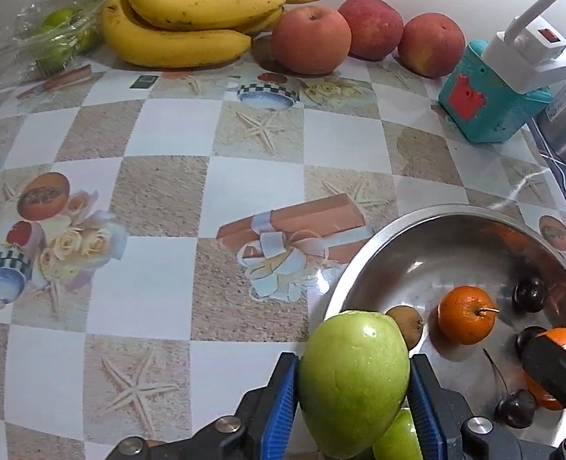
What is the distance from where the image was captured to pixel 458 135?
0.286 metres

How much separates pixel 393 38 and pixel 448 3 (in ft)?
0.419

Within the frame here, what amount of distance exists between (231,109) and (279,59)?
0.073 m

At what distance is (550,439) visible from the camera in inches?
5.82

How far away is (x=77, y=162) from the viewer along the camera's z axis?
0.718 ft

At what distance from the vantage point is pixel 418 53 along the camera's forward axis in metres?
0.307

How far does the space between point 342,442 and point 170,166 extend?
7.79 inches

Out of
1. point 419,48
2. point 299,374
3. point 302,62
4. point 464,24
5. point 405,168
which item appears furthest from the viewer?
point 464,24

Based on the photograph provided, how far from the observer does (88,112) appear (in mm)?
244

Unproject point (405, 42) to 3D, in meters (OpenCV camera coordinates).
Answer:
(0.123, -0.213, 0.311)

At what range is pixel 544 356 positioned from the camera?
101 mm

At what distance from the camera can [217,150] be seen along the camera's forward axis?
23.2 centimetres

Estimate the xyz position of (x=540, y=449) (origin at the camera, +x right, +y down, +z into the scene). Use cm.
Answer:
(6.3, 5.5, 5.1)

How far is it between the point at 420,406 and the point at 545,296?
7.22 inches

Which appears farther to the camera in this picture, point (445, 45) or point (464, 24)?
point (464, 24)

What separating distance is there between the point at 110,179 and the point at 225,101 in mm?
109

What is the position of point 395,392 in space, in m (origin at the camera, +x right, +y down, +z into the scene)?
(0.034, 0.052, 0.092)

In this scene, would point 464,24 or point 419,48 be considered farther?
point 464,24

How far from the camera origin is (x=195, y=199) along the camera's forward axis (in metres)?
0.212

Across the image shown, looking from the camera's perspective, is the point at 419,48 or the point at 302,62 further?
the point at 419,48

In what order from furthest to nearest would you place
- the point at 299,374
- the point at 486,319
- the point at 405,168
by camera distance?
1. the point at 405,168
2. the point at 486,319
3. the point at 299,374

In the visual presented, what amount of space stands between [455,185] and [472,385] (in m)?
0.161

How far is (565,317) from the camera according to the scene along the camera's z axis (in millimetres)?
186
